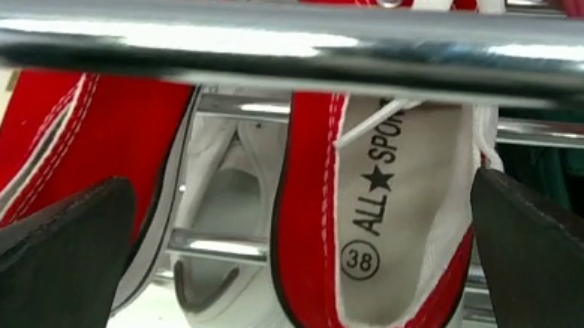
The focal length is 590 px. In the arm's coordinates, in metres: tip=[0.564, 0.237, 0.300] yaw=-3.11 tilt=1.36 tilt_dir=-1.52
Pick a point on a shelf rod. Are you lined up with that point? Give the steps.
Shelf rod: pixel (289, 45)
Where the gripper would land if it went straight down: (310, 206)
Offset right in the picture ≈ 0.013 m (measured in the arm's xy plane; from this camera angle, the point appears left of the landing spot)
Offset up in the picture ≈ -0.014 m (measured in the arm's xy plane; from this camera angle, the point appears above the landing spot)
Picture right, in the arm's axes = (cos(yaw), sin(yaw)) = (cos(-3.11), sin(-3.11)) = (-1.000, -0.032)
Picture up, in the arm's axes = (-sin(yaw), cos(yaw)) = (0.032, -1.000)
Move = offset right * picture right + offset up * picture up = 0.013 * (-1.000, -0.032) + (-0.014) * (0.032, -1.000) = (-0.013, 0.014) m
Target = tip + move = (0.564, 0.237) + (-0.013, 0.014) = (0.551, 0.251) m
Distance to move = sqrt((-0.013)^2 + 0.014^2) = 0.019 m
Lined up (within 0.02 m)? 0.019 < 0.02, so yes
